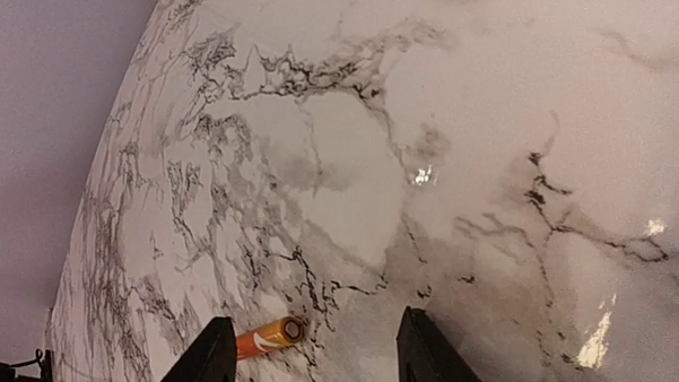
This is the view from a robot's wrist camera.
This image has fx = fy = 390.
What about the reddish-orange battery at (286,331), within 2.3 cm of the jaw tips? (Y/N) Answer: N
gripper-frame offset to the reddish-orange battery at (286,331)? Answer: 1.0 cm to the left / 2.7 cm down / 1.9 cm forward
